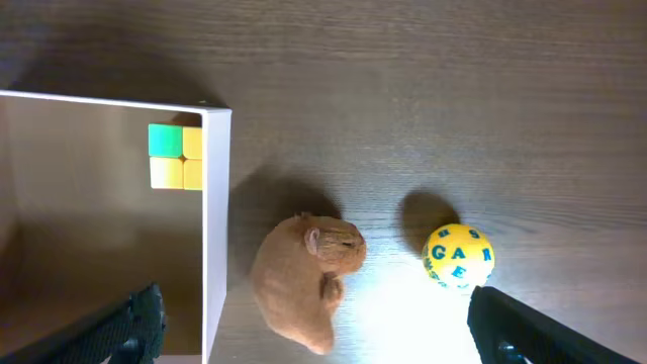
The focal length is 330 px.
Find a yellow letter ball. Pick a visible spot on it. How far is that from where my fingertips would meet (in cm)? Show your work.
Where the fingertips would meet: at (319, 301), depth ~ 9.5 cm
Yellow letter ball: at (457, 251), depth ~ 29.3 cm
Forward = object depth - fingertip depth = 29.3 - 9.5 = 19.8 cm
Right of the fingertips ~ 12.3 cm
Down from the fingertips ~ 2.8 cm
Straight-line distance = sqrt(forward**2 + right**2 + down**2) = sqrt(19.8**2 + 12.3**2 + 2.8**2) = 23.5 cm
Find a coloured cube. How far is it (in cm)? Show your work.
Location: (165, 134)
Opposite edges: (149, 141), (181, 141)
Apparent size = 181 - 149 = 32 px
Actual size ~ 2.4 cm
Depth = focal length * actual size / apparent size = 330 * 2.4 / 32 = 24.8 cm
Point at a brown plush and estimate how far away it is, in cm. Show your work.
Location: (313, 248)
Opposite edges: (282, 335), (325, 217)
Apparent size = sqrt((325 - 282)**2 + (335 - 217)**2) = 126 px
Actual size ~ 10.4 cm
Depth = focal length * actual size / apparent size = 330 * 10.4 / 126 = 27.2 cm
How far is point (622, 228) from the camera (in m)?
0.379
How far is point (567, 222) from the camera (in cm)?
36.8
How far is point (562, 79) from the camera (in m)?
0.331
